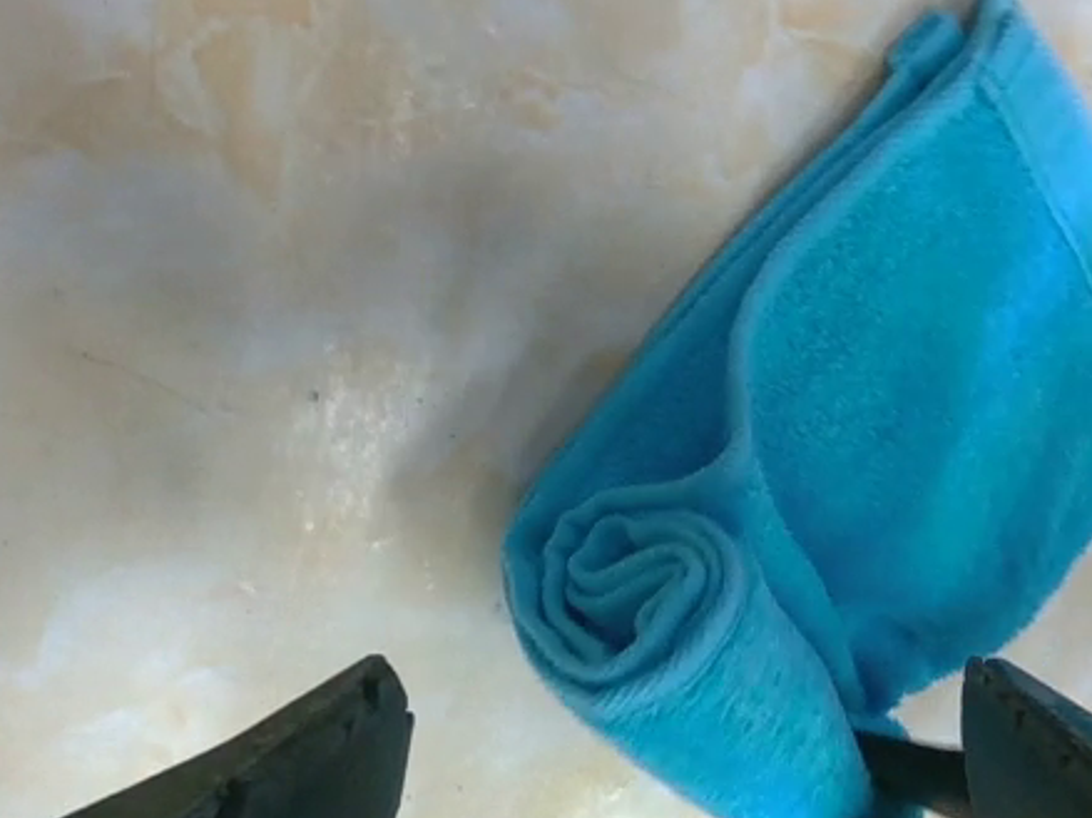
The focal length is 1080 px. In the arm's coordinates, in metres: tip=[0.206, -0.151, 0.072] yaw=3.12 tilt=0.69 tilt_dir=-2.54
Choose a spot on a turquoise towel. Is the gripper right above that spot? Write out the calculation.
Turquoise towel: at (814, 510)
Going straight down, the gripper lands at: (495, 522)
Gap right in the picture: about 0.066 m
Gap up in the picture: about -0.012 m
Picture right, in the arm's axes = (cos(yaw), sin(yaw)) = (cos(3.12), sin(3.12)) = (-1.000, 0.022)
Picture up, in the arm's axes = (-sin(yaw), cos(yaw)) = (-0.022, -1.000)
Move = gap right * picture right + gap up * picture up = 0.066 * (-1.000, 0.022) + (-0.012) * (-0.022, -1.000) = (-0.066, 0.013) m
New position = tip + move = (0.206, -0.151) + (-0.066, 0.013) = (0.140, -0.138) m
Distance to move = sqrt((-0.066)^2 + 0.013^2) = 0.067 m
Lined up (within 0.02 m)? 0.067 >= 0.02, so no
